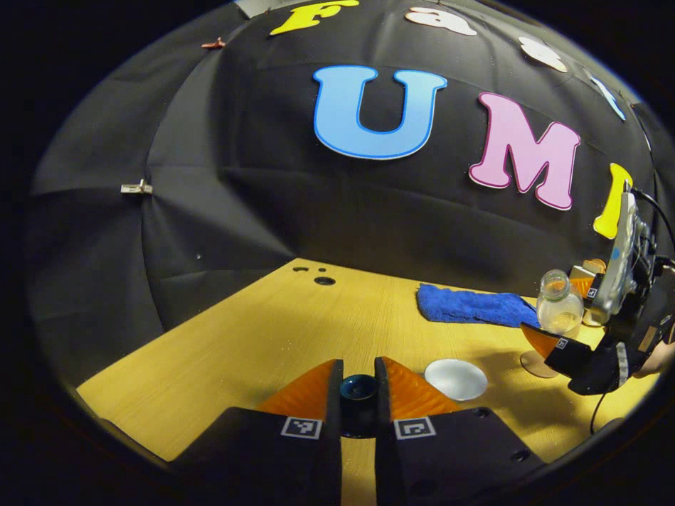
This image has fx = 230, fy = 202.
What's the z-distance of the surface at (489, 127) from the camera, in centimeters? Digits only.
=> 38.0
How far is the open teacup @ (456, 378) from where the picture was taken, in centimeters? Digits only.
=> 19.9
Estimate the real-world distance between the surface at (314, 256) and the blue towel @ (467, 307). (in centimeters) Digits only.
=> 45.4
From the camera, how far is the blue towel @ (467, 307), in centimeters? Digits only.
=> 43.0
Identify the one closer to the camera: the surface at (501, 126) or the surface at (198, 390).
=> surface at (198, 390)
Camera distance of the table @ (254, 339), in centimeters? Digits only.
=> 30.3
what depth is the surface at (283, 180) at
(in centimeters) Digits only.
=> 58.0
Can you tell how far the surface at (314, 256) is from the camera, in centimeters? Digits only.
=> 68.3
